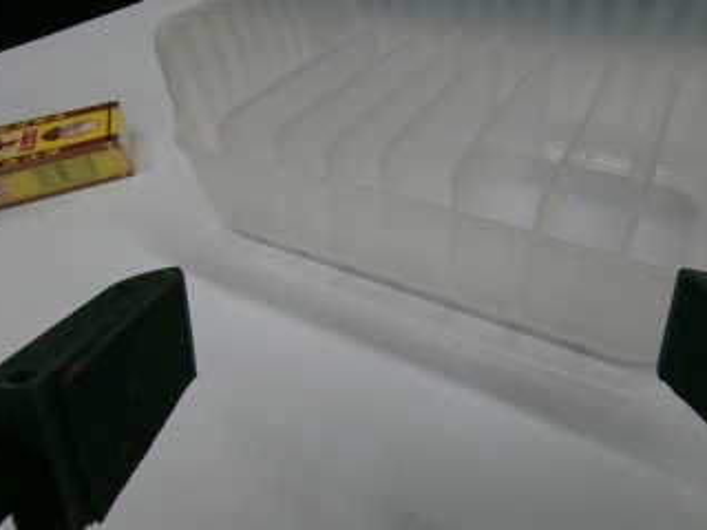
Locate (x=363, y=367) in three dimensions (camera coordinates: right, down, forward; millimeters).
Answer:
(4, 39, 184)

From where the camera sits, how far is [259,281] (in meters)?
0.224

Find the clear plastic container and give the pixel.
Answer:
(412, 241)

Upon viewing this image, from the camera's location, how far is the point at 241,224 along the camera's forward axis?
23.7 centimetres

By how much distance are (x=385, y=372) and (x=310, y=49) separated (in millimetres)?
194

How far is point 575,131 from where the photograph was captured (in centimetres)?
24.6

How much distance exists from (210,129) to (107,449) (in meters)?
0.196

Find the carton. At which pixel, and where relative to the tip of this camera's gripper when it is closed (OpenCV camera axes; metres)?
(23, 155), offset (-0.203, -0.069, 0.171)

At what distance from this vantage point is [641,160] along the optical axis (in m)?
0.237

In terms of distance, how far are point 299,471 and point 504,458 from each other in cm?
6.7

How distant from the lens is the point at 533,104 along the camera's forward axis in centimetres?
22.5

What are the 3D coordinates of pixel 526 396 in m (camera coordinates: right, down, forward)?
(0.062, 0.047, 0.168)

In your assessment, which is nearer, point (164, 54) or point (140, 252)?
point (164, 54)

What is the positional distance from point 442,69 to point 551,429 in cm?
17.5

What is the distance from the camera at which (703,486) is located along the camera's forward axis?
0.139m

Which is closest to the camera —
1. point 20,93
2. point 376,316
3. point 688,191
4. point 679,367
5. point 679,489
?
point 679,367

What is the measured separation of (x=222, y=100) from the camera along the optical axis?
238 mm

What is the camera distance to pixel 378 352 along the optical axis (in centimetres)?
18.8
